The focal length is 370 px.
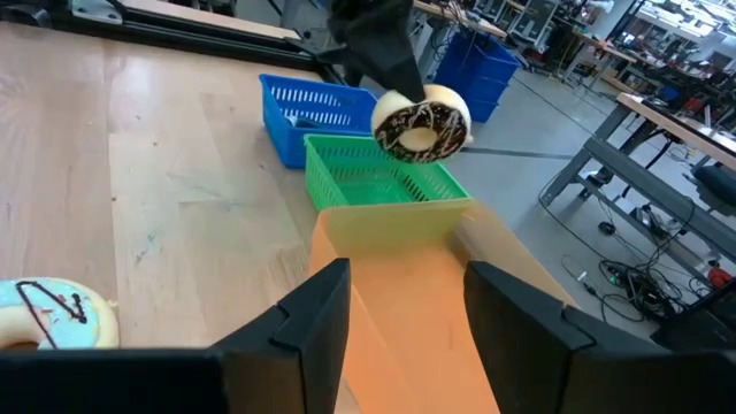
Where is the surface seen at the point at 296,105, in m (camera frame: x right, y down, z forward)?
(-0.092, -0.128, 0.461)

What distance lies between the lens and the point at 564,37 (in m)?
5.30

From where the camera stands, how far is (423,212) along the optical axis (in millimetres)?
345

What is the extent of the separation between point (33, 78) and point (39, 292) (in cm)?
28.4

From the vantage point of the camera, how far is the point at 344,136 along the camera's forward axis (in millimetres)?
390

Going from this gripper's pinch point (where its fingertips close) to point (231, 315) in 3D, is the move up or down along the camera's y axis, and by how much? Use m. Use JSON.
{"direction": "down", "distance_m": 0.055}

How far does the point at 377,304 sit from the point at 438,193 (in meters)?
0.15

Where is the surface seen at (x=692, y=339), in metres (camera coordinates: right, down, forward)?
(1.549, 0.629, 1.769)

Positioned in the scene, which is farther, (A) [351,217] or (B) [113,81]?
(B) [113,81]

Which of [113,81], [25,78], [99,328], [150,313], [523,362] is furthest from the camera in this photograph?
[113,81]

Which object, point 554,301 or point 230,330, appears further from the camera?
point 230,330

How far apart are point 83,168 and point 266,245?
161 millimetres

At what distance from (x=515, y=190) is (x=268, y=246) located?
8.226ft

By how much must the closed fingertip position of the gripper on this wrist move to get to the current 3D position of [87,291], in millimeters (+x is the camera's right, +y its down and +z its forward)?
(-167, 27, 96)

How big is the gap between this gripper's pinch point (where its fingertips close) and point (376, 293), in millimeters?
213

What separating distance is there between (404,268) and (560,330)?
287mm

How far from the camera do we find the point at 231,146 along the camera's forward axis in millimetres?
396

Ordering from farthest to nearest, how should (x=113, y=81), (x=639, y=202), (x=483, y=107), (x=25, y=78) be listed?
(x=483, y=107) > (x=639, y=202) > (x=113, y=81) > (x=25, y=78)

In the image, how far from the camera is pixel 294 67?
0.60 meters

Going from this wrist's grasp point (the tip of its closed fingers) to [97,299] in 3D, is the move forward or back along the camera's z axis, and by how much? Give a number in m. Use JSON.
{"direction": "forward", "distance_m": 0.095}

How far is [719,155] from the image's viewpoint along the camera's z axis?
186.0 centimetres

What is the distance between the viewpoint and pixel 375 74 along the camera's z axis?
0.951 ft

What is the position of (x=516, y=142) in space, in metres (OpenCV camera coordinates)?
(1.302, -0.592, 3.292)

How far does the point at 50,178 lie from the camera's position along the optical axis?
28.2 cm

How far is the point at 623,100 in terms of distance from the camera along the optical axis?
83.36 inches

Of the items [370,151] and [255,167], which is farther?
[370,151]

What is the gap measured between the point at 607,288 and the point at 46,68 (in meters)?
2.43
